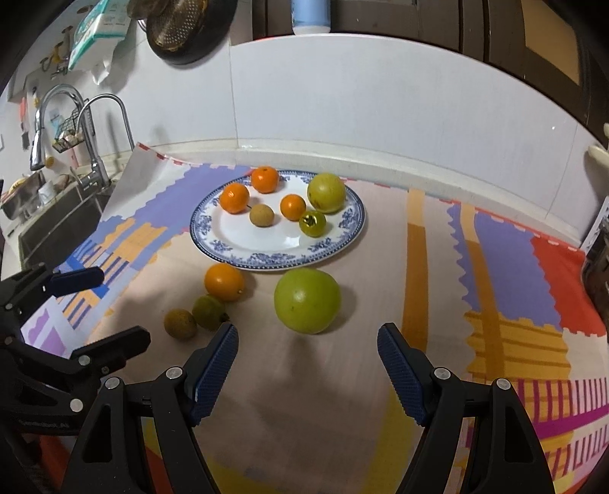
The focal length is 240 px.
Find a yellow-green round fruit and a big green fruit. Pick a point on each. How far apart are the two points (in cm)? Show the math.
Yellow-green round fruit: at (180, 326), depth ≈ 15.8 cm
Big green fruit: at (307, 295), depth ≈ 15.3 cm
Offset in the image plane ≈ 10.2 cm
Depth offset = 15.8 − 15.3 = 0.5 cm
Distance = √(offset in the image plane² + depth offset²) = √(10.2² + 0.5²) = 10.2 cm
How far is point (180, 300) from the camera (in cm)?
19.8
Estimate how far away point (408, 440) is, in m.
0.113
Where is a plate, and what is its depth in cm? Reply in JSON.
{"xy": [227, 237], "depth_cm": 25.7}
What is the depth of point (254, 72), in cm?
27.9
